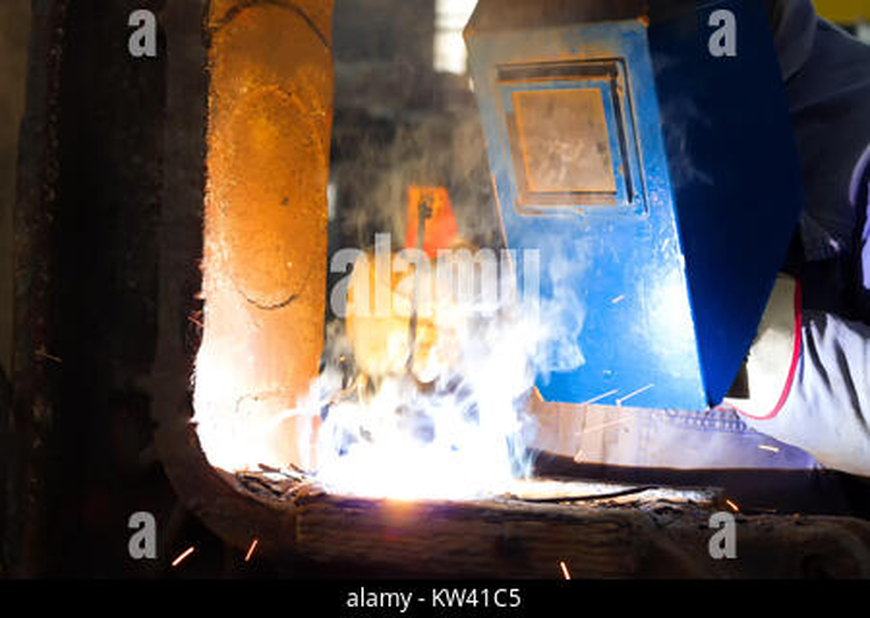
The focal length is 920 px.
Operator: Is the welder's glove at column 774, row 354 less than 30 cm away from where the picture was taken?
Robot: No
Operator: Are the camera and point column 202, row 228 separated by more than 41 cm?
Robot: Yes
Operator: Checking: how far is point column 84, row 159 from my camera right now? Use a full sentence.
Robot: The depth at point column 84, row 159 is 72.1 cm.
